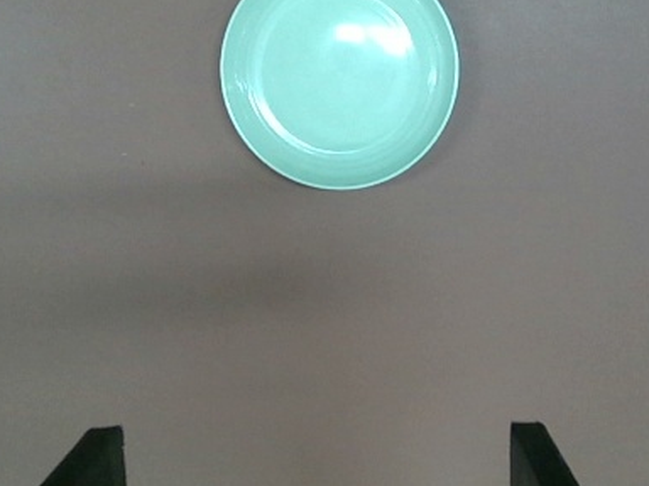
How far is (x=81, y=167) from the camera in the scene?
59.3cm

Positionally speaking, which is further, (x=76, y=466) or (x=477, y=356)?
(x=477, y=356)

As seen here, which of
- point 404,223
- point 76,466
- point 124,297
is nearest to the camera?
point 76,466

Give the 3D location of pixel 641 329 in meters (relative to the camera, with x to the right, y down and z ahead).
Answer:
(0.289, 0.079, 0.586)

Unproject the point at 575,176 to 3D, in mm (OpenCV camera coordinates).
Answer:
(220, -58, 559)

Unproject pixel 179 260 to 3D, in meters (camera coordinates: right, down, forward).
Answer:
(-0.131, 0.015, 0.606)

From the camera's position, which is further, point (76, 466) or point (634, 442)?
point (634, 442)

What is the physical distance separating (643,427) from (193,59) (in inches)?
20.94

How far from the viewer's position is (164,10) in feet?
1.819

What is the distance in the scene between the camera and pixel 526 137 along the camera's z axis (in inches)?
21.84

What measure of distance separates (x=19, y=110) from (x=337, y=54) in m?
0.286

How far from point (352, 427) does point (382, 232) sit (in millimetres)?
192

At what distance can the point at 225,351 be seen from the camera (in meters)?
0.623

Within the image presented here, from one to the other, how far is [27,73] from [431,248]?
388 millimetres

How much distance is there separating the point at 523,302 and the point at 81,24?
460mm

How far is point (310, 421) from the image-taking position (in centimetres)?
63.3

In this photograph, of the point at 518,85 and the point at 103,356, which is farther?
the point at 103,356

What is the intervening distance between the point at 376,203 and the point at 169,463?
324mm

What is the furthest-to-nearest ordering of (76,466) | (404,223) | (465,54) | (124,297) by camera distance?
(124,297) > (404,223) > (465,54) > (76,466)

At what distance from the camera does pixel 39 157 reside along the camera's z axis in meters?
0.594

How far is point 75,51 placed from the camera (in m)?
0.569

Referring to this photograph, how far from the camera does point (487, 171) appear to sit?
565 millimetres

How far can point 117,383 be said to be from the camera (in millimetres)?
639
